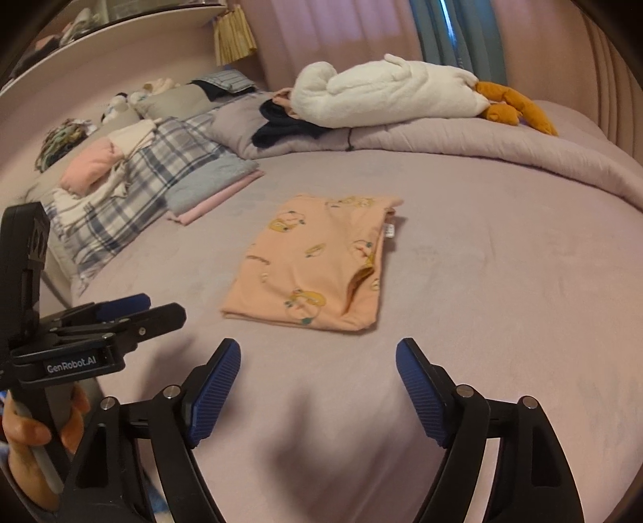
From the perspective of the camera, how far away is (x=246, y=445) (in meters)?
0.16

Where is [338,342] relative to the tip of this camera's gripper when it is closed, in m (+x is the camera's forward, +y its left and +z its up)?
(0.082, -0.015, -0.019)

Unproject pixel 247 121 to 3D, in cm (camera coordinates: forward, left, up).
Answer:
(75.2, 27.1, 58.0)

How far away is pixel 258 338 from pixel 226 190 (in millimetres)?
459

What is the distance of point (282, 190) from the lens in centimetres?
50.0

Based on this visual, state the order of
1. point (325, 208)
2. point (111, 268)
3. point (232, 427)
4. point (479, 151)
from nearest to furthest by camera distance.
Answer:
point (232, 427) → point (325, 208) → point (479, 151) → point (111, 268)

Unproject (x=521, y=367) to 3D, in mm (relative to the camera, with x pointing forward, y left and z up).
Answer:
(140, -161, -71)

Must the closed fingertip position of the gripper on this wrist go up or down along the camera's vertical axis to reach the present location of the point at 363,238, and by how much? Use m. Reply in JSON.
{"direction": "up", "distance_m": 0.075}

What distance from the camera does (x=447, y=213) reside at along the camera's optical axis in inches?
12.06

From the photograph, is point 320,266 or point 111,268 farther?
point 111,268

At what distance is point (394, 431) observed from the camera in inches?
5.65

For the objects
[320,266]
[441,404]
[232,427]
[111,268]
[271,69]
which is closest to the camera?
[441,404]

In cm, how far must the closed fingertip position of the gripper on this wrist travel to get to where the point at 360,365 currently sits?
7.6

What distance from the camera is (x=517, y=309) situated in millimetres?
177

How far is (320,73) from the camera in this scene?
480 mm

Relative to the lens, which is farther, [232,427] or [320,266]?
[320,266]

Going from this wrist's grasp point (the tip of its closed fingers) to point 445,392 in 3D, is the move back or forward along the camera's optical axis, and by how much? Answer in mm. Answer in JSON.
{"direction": "back", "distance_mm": 57}

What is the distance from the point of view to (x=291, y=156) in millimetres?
685

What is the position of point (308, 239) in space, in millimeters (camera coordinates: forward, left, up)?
(293, 15, 47)

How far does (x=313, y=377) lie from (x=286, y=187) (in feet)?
1.41

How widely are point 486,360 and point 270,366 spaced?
0.18 meters

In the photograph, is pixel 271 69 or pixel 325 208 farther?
pixel 271 69

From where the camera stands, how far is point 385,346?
0.20m

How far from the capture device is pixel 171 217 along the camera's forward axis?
57.8cm

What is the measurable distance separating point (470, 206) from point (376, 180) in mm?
189

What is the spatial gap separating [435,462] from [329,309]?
156 millimetres

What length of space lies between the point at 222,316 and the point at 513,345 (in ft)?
0.99
